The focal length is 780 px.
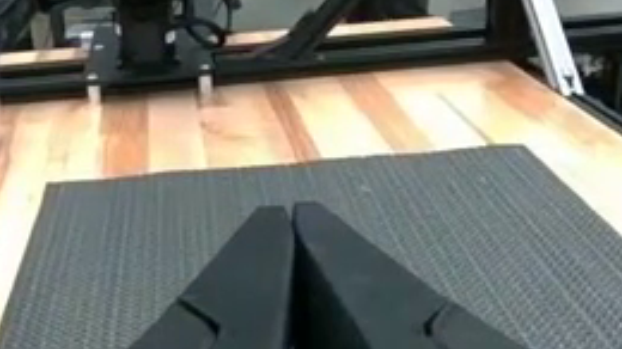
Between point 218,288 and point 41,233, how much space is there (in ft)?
1.47

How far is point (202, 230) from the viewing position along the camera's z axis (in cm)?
49.7

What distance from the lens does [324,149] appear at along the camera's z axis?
0.61m

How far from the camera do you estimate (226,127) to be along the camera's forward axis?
65.5cm

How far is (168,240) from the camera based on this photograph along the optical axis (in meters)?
0.49

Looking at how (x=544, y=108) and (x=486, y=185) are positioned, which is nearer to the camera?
(x=486, y=185)

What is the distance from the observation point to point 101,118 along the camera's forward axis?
685mm

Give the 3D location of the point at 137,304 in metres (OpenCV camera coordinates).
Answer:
(-0.096, 0.071, 0.425)

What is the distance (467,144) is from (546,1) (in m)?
0.22

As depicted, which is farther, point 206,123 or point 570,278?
point 206,123

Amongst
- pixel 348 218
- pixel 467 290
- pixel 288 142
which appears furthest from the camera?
pixel 288 142

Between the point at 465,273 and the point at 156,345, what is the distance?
401 mm

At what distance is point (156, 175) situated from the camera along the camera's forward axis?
572 mm

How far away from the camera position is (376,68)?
0.79 metres

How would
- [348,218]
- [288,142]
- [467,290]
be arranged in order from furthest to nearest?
[288,142], [348,218], [467,290]

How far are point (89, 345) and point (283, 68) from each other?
42.8cm

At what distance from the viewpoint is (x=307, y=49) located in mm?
769

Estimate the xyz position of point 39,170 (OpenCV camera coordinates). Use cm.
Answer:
(-21.1, -0.3, 58.4)

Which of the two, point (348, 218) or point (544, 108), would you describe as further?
point (544, 108)

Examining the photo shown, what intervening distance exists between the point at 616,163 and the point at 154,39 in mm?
414

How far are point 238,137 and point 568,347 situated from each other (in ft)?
1.06

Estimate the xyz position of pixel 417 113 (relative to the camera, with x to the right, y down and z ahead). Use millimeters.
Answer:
(90, -54, 683)

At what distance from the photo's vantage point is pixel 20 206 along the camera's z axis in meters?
0.53
